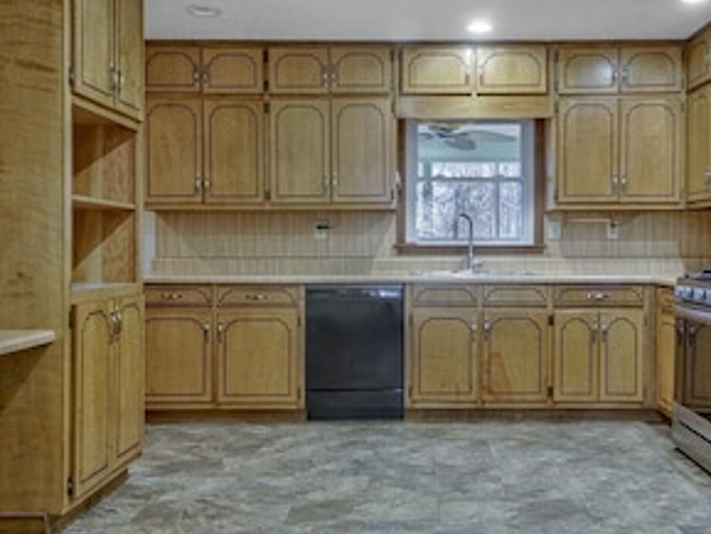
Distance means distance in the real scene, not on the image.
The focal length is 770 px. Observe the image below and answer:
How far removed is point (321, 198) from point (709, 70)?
2.55 m

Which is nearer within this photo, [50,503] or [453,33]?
[50,503]

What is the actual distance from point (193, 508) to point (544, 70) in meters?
3.40

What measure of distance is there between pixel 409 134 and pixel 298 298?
4.73 ft

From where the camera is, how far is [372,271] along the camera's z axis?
5.41m

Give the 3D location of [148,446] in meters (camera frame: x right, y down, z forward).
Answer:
(-1.12, 0.99, 4.45)

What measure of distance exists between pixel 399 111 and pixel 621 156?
1485mm

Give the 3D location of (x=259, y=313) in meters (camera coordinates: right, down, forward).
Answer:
(-0.58, 0.29, 4.90)

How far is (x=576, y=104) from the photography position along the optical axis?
495 cm

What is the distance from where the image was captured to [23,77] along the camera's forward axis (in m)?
3.00

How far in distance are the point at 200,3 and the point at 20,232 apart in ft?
6.43

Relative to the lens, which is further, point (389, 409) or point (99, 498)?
point (389, 409)

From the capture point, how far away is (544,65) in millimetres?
4962

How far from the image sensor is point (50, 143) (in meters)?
2.99

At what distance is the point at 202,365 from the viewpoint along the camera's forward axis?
493 centimetres

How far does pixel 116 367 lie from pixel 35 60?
1337 millimetres

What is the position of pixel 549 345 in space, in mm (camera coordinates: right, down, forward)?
(1232, 492, 4790)

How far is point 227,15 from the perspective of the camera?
4598mm

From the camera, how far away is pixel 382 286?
16.0ft

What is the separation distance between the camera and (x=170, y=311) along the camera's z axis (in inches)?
195
